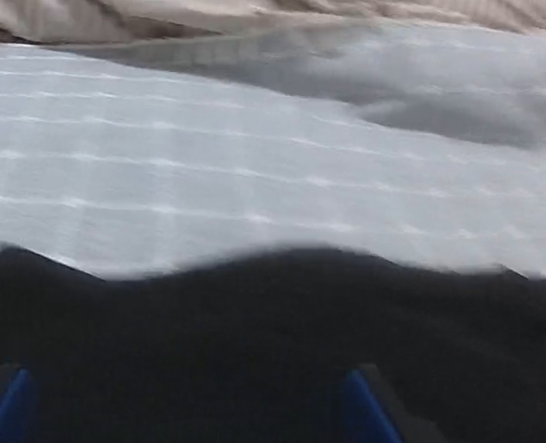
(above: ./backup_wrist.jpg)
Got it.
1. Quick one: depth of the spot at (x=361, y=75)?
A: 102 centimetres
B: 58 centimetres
B
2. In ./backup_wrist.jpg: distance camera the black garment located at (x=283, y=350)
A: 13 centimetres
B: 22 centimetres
B
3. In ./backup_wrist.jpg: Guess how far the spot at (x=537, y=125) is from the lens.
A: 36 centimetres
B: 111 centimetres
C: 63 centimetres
C
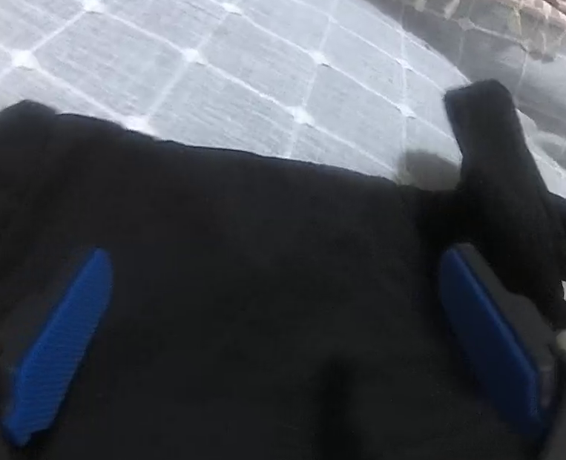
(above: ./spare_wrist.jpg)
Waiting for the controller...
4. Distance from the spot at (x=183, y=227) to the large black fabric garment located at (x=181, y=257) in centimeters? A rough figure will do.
1 centimetre
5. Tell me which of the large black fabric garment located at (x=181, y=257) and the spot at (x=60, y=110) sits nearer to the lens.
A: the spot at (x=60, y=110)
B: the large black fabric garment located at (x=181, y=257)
B
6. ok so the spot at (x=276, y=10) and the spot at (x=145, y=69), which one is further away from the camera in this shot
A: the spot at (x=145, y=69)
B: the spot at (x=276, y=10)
B
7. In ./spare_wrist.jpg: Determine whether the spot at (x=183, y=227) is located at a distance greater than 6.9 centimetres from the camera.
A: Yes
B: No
A
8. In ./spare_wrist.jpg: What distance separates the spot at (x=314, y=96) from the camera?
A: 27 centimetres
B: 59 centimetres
A
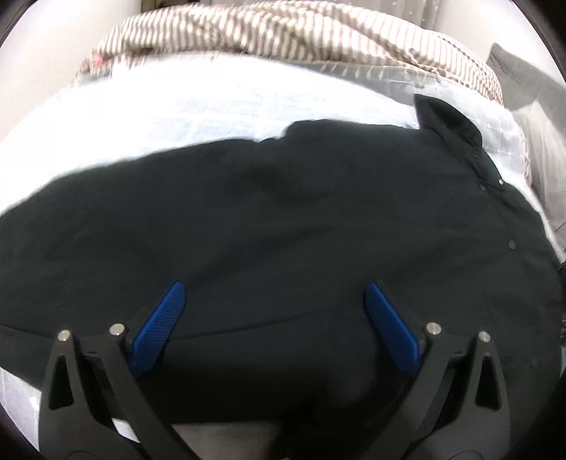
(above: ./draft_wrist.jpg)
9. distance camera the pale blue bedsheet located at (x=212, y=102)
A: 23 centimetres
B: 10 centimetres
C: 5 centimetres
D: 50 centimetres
A
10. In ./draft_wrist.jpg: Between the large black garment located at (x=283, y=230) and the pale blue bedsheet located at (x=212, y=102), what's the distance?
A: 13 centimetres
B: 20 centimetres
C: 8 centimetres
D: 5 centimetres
B
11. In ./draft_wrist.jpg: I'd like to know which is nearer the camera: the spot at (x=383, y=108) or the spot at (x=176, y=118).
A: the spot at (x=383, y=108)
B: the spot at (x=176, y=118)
B
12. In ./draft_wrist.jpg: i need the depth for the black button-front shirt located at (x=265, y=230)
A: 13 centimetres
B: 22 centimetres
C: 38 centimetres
A
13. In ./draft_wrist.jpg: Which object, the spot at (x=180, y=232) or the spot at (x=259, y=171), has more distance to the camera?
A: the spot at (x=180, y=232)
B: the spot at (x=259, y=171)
B
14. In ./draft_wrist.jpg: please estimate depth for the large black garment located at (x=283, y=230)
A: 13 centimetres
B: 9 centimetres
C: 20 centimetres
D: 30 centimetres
A
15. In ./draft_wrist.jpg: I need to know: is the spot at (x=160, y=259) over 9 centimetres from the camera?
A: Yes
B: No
A
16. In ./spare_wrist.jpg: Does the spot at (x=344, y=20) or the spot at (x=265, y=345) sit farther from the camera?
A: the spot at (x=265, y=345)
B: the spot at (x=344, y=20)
B
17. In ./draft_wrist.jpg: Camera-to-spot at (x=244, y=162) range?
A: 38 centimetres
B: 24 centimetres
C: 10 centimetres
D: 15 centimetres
D
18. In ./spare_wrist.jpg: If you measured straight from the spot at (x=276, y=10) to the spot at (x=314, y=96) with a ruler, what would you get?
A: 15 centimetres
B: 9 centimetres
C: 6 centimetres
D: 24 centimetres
B
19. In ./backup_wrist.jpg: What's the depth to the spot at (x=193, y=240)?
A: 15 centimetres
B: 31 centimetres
B
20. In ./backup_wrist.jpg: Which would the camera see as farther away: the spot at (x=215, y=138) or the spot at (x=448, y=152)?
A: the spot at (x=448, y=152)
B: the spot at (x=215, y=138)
A
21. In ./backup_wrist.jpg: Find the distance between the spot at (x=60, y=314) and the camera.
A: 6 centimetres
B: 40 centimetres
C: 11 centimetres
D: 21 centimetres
D
